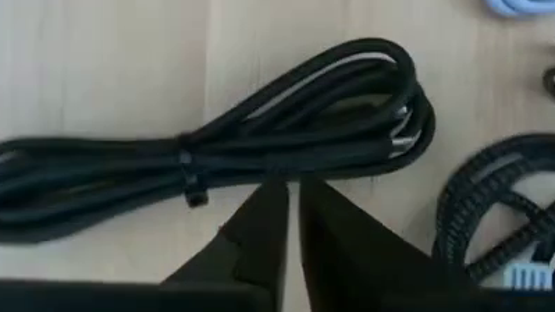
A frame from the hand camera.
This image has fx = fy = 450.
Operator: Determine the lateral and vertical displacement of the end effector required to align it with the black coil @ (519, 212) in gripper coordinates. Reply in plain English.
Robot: The in-plane displacement from the gripper axis to the black coil @ (519, 212) amounts to 3.3 inches right and 1.2 inches down.
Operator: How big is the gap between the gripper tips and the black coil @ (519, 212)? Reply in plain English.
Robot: The distance separating the black coil @ (519, 212) from the fingertips is 3.9 inches.
